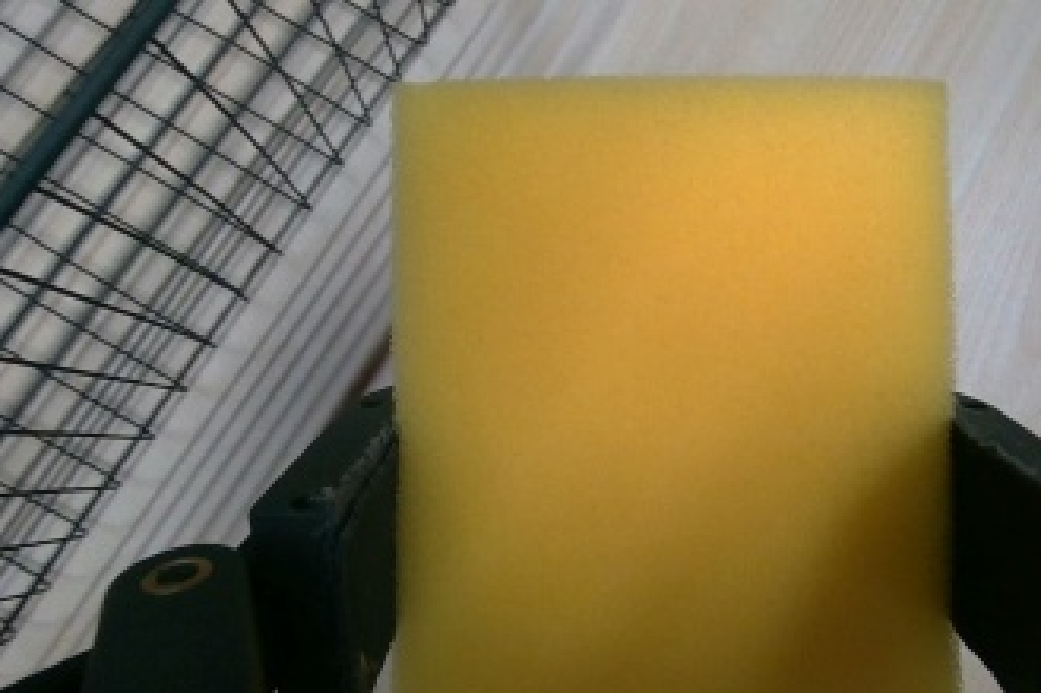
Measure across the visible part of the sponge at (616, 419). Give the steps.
Real size ≈ 6.5 cm
Edges: (397, 419), (947, 419)
Size in pixels = 947 − 397 = 550 px
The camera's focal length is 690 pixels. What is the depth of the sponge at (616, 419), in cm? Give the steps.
Distance from the camera = focal length × real size / size in pixels = 690 × 6.5 / 550 = 8.2 cm
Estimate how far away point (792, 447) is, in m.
0.08
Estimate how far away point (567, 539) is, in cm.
7.8
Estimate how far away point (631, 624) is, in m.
0.08
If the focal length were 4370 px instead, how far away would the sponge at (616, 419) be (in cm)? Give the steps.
Distance from the camera = focal length × real size / size in pixels = 4370 × 6.5 / 550 = 51.6 cm
